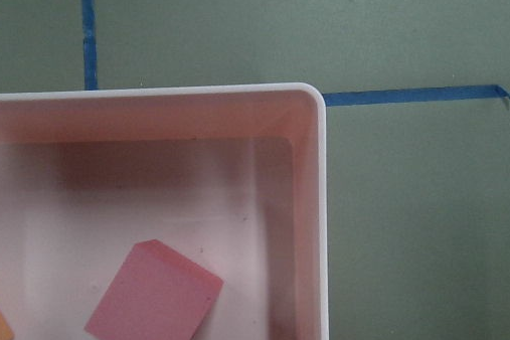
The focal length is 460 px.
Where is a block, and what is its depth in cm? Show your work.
Pixel: (159, 297)
Edges: (113, 281), (194, 331)
Apparent size = √((194 - 113)² + (331 - 281)²) = 95 px
True size ≈ 6.0 cm
Distance = focal length × true size / apparent size = 460 × 6.0 / 95 = 29.1 cm
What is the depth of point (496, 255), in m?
0.344
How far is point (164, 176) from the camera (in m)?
0.354
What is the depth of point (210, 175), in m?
0.352
